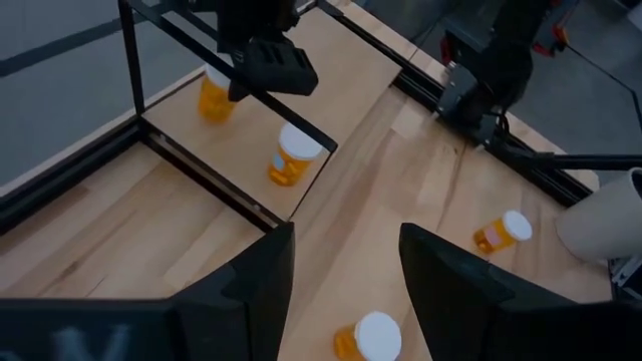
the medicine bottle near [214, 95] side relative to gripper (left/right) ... left
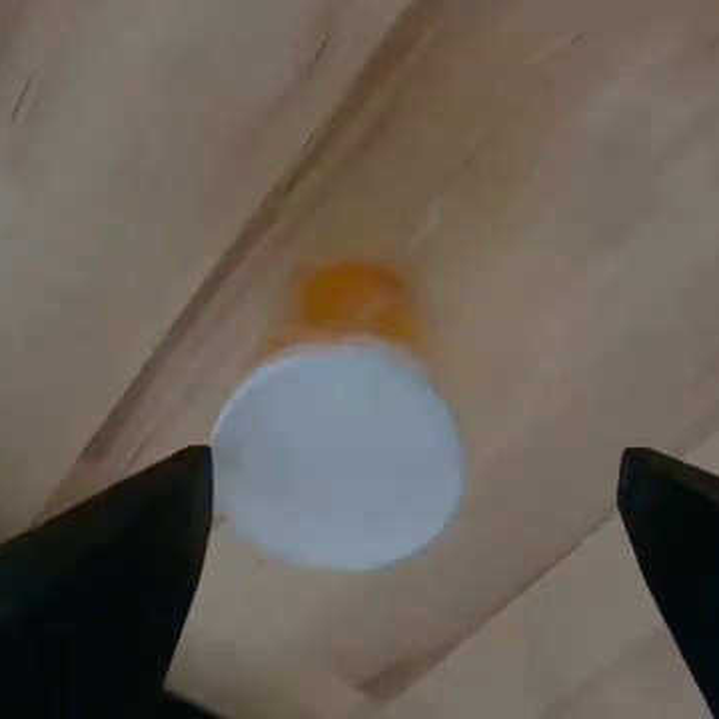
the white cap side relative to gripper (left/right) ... left
